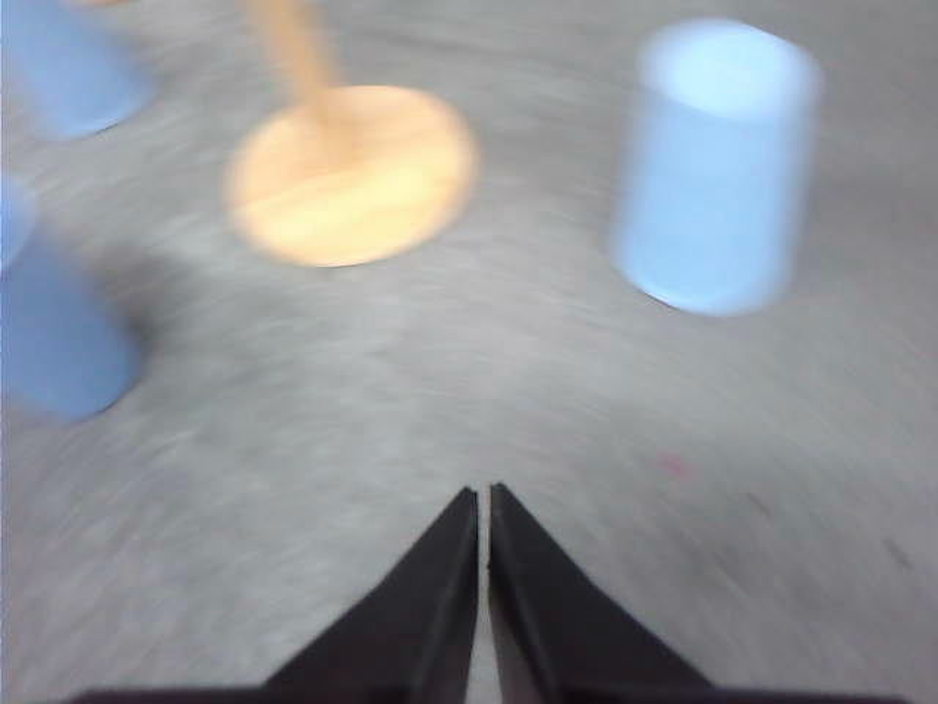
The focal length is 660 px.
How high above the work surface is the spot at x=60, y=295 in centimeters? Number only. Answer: 7
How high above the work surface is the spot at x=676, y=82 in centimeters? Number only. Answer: 11
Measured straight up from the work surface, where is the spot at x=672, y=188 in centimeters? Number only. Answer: 7
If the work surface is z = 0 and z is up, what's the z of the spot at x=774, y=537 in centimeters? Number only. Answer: 0
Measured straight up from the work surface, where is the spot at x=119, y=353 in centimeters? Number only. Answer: 2
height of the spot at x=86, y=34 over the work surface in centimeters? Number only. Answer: 6
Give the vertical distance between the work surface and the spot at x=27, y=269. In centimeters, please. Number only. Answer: 9
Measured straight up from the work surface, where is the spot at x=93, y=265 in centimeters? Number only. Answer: 0
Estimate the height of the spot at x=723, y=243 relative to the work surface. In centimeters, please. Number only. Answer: 4
